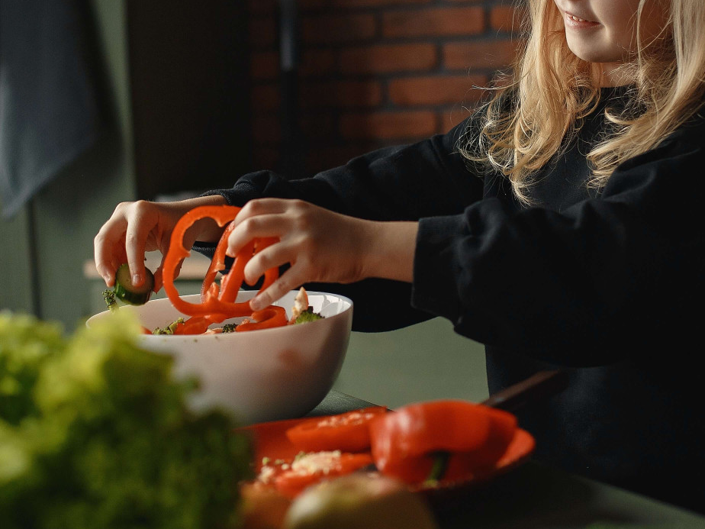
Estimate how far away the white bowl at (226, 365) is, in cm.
110.4
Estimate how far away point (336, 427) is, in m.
1.004
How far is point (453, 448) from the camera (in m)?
0.896
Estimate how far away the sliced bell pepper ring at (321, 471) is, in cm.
91.0
